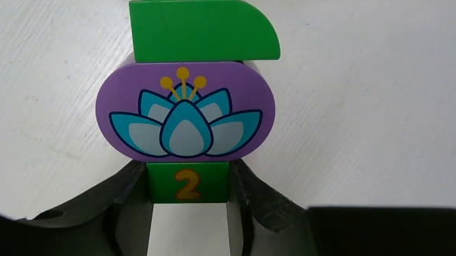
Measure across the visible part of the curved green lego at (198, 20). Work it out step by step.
Real size ≈ 4.4 cm
Opposite edges: (131, 22), (268, 19)
Size in pixels = √((268 - 131)² + (22 - 19)²) = 137 px
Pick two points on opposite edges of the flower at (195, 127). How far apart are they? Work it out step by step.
Real size ≈ 4.2 cm
Opposite edges: (139, 98), (238, 149)
Size in pixels = √((238 - 139)² + (149 - 98)²) = 111 px
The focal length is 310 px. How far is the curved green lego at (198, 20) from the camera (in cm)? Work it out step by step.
Depth = focal length × real size / size in pixels = 310 × 4.4 / 137 = 10.0 cm
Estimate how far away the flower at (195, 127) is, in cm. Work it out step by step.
Depth = focal length × real size / size in pixels = 310 × 4.2 / 111 = 11.7 cm
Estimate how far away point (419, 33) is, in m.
0.28
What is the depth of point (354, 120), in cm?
28.5
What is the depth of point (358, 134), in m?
0.29
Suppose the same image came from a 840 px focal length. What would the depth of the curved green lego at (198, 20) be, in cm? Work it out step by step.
Depth = focal length × real size / size in pixels = 840 × 4.4 / 137 = 27.0 cm
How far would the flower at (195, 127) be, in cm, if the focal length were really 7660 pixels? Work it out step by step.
Depth = focal length × real size / size in pixels = 7660 × 4.2 / 111 = 289.8 cm
